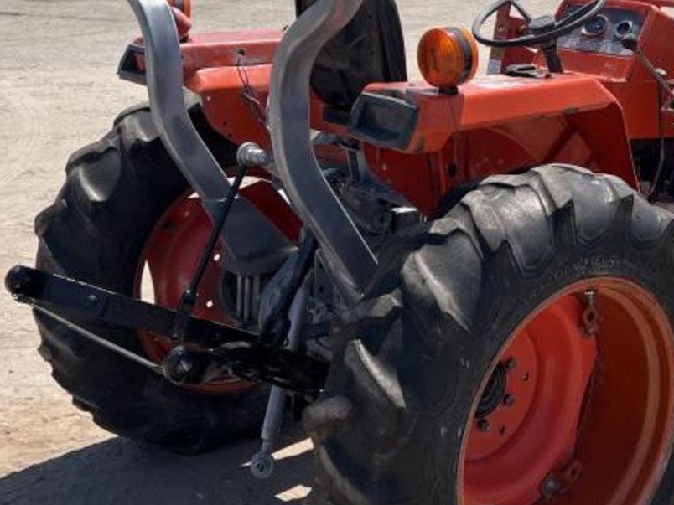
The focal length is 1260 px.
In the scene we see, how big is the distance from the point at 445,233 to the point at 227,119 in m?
1.14

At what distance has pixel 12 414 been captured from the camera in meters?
4.84

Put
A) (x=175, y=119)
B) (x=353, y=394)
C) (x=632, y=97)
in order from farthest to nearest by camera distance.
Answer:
(x=632, y=97)
(x=175, y=119)
(x=353, y=394)

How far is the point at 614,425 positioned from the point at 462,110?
1.04m

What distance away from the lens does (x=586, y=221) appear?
292cm

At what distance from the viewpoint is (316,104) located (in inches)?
146

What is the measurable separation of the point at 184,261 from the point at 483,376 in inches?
62.0

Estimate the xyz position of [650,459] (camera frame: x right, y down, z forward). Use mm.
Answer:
(843, 561, 3386)

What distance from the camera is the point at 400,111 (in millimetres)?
2954

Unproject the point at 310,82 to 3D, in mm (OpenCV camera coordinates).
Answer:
(-69, -446, 3320)

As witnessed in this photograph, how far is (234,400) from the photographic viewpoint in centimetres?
442

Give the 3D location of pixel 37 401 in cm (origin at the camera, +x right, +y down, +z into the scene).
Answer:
(-110, 55, 496)

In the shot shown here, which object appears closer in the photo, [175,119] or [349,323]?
[349,323]

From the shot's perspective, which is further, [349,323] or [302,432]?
[302,432]

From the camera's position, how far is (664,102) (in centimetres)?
403

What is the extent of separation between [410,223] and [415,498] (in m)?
0.86

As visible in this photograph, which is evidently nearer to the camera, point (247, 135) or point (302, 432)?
point (247, 135)

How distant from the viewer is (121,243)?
395 centimetres

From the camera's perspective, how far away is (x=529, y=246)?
2823 millimetres

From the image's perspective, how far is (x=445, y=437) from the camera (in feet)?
9.09

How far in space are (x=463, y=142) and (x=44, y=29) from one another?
42.7 ft

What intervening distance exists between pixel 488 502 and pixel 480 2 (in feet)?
57.2

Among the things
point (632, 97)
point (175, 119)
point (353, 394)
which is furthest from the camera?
point (632, 97)
